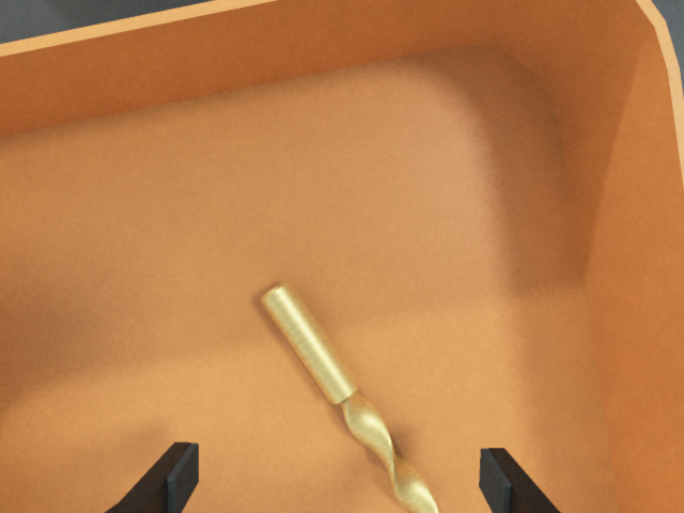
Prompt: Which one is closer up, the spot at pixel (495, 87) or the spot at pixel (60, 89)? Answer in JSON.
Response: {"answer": "spot at pixel (60, 89)"}

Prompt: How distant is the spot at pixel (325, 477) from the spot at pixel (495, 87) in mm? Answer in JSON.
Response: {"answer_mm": 147}

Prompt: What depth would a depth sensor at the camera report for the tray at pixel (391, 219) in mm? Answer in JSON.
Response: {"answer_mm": 141}

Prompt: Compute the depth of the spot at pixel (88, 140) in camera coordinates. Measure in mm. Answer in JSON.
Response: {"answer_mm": 139}

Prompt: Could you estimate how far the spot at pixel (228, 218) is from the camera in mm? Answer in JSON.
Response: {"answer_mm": 141}

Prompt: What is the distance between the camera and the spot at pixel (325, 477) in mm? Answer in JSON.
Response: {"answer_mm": 147}

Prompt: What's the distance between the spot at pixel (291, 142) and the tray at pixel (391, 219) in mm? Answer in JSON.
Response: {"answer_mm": 43}

